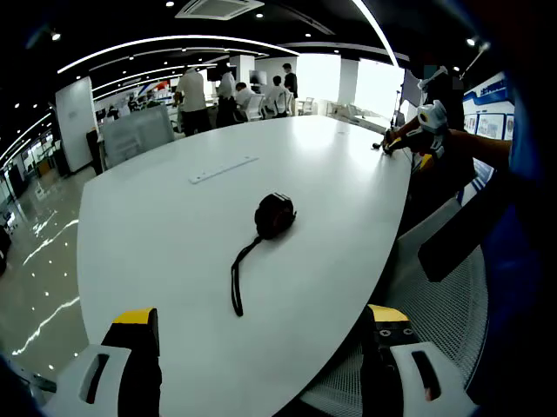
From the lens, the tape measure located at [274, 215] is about 36 centimeters away.
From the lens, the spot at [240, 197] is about 49 centimeters away.
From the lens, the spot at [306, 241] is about 38 centimeters away.
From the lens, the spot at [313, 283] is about 31 centimeters away.
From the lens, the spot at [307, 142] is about 90 centimeters away.
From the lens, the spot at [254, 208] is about 46 centimeters away.
